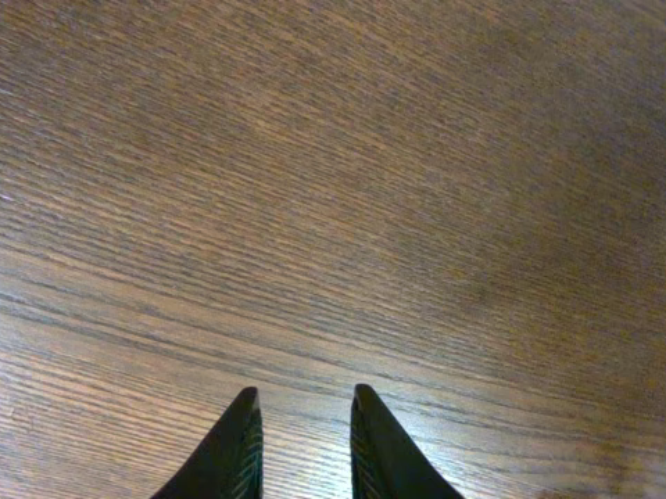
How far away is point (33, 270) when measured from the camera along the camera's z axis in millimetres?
130

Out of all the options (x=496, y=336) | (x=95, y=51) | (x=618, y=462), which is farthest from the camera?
(x=618, y=462)

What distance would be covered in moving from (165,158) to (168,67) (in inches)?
1.04

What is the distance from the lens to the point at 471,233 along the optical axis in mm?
157

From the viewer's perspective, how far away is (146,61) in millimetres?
127

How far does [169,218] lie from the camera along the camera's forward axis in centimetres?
13.6

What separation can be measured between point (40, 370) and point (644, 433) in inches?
8.96

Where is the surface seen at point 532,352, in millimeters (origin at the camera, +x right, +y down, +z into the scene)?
(74, 38, 171)

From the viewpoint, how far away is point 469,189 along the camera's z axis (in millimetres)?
154

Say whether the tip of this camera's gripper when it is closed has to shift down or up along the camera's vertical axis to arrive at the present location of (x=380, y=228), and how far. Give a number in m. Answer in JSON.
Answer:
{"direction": "up", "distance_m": 0.041}

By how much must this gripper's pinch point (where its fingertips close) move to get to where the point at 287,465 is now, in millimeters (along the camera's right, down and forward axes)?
(-10, 42, 63)

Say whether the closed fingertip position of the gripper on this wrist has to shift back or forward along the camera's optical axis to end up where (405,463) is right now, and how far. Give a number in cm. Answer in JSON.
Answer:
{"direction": "back", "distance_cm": 3.2}

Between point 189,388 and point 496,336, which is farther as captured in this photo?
point 496,336

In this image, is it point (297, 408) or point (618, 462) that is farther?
point (618, 462)

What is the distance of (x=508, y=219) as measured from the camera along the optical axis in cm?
15.9

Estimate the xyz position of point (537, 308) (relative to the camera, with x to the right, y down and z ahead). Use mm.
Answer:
(75, 22, 168)

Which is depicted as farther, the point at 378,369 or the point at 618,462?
the point at 618,462

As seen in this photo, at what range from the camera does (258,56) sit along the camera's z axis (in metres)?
0.13

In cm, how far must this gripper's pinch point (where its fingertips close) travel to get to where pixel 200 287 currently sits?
6.3

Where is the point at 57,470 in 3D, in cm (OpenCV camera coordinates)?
(-9.0, 7.2, 14.1)

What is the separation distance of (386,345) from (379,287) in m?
0.02

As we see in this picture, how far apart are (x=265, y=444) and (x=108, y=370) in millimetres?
58

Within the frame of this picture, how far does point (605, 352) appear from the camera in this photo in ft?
0.58

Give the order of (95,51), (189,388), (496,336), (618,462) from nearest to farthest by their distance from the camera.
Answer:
(95,51)
(189,388)
(496,336)
(618,462)

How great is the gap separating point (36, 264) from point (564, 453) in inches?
7.98

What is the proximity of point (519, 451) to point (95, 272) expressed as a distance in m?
0.17

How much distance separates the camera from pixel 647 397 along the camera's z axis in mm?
185
